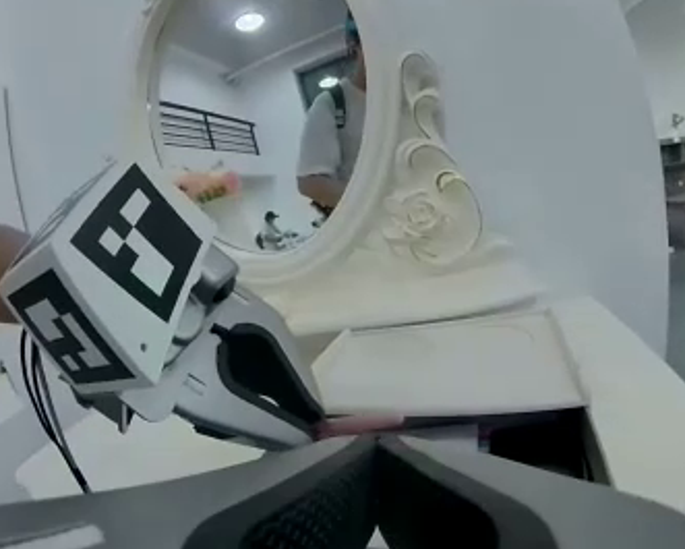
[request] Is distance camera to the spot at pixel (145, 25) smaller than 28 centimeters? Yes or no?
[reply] No.
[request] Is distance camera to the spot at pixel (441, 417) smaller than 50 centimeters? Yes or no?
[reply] Yes.
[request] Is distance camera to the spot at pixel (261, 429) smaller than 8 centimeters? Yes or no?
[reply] No.
